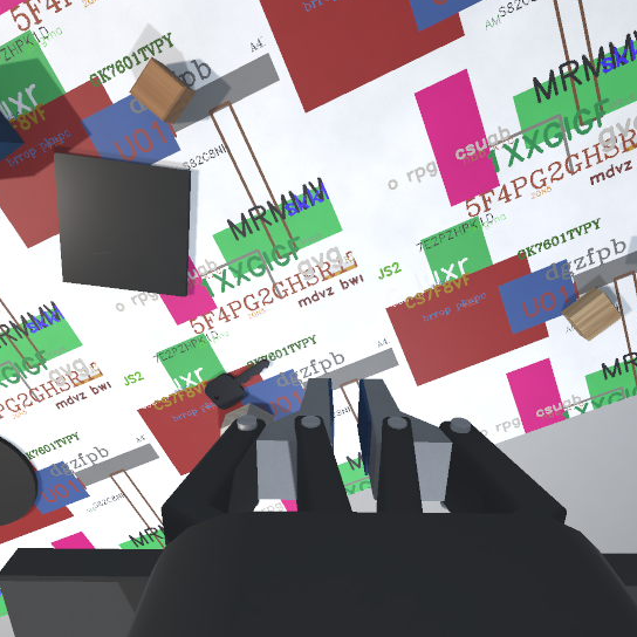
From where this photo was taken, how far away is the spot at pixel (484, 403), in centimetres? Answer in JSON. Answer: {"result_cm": 34.6}
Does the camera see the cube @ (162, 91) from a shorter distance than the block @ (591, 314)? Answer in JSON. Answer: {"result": true}
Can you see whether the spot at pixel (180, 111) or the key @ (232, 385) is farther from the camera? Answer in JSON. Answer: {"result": "key @ (232, 385)"}
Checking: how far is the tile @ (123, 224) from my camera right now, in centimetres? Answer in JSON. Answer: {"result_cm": 29.3}
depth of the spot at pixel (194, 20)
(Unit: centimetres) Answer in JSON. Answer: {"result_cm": 25.8}
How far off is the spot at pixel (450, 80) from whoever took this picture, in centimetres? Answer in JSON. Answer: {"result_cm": 26.9}
